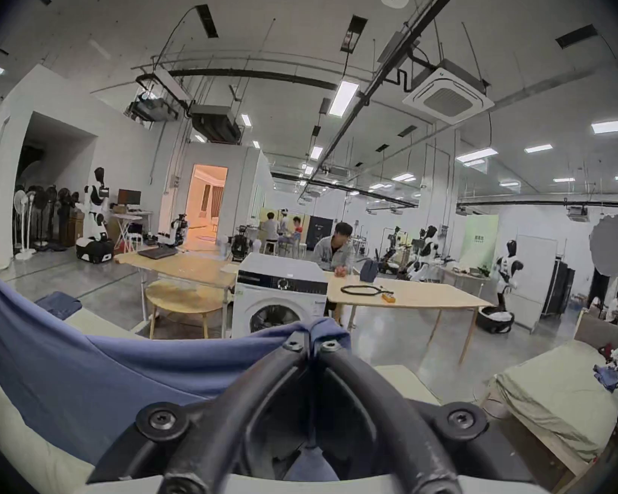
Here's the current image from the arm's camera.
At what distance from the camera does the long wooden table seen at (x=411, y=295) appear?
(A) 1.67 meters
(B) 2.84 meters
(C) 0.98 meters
(A) 1.67 meters
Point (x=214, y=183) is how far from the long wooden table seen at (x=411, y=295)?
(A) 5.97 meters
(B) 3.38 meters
(A) 5.97 meters
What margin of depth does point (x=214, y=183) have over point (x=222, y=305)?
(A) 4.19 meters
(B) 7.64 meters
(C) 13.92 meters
(A) 4.19 meters
